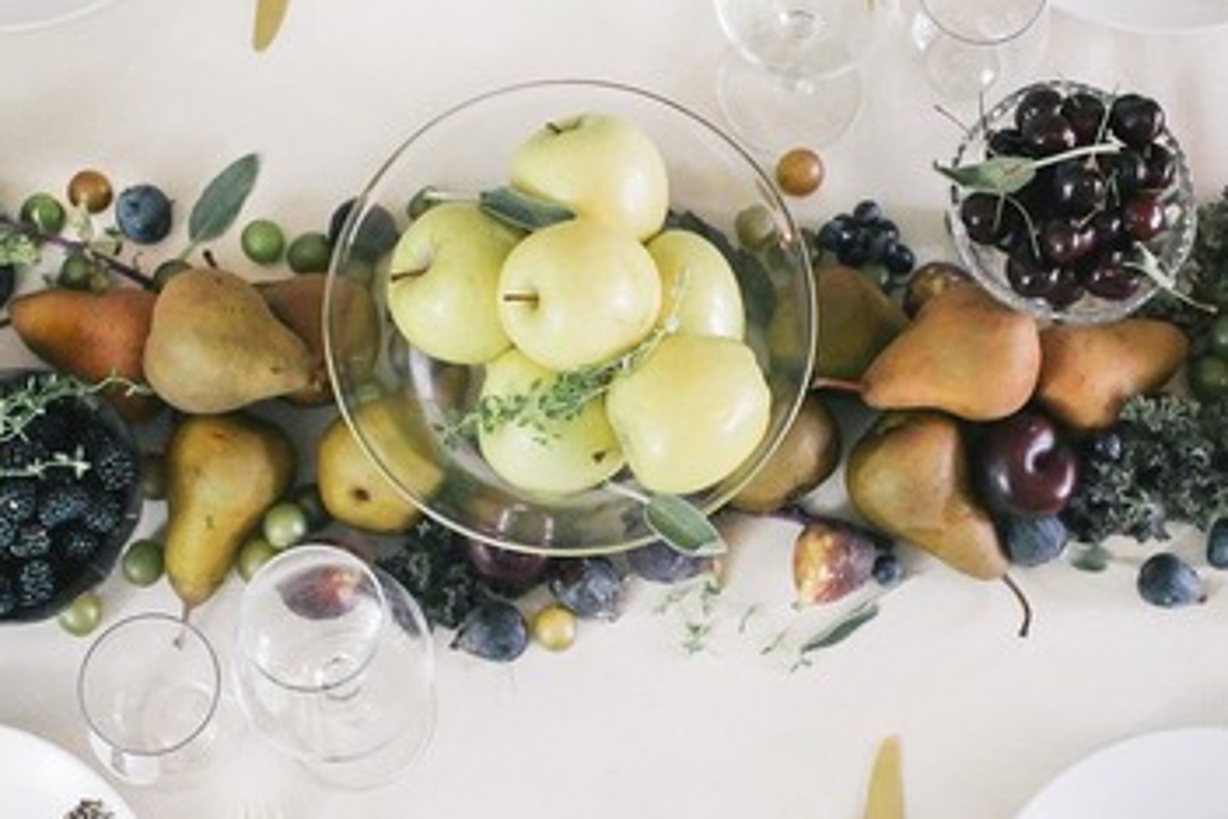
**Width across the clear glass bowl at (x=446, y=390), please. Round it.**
24 centimetres

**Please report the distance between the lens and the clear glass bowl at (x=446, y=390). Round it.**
112 centimetres

